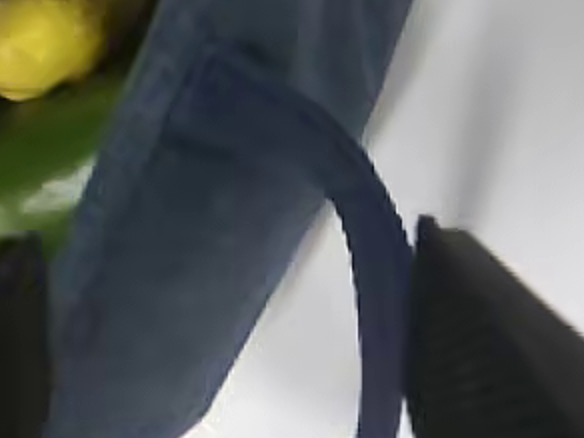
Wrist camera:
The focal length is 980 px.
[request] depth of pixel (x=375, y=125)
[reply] 13.6in
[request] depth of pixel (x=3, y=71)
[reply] 10.0in
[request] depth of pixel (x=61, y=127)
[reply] 10.1in
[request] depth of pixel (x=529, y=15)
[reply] 13.2in
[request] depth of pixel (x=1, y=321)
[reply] 3.8in
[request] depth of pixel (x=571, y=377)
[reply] 3.5in
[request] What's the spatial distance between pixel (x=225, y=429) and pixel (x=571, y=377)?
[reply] 10.9in
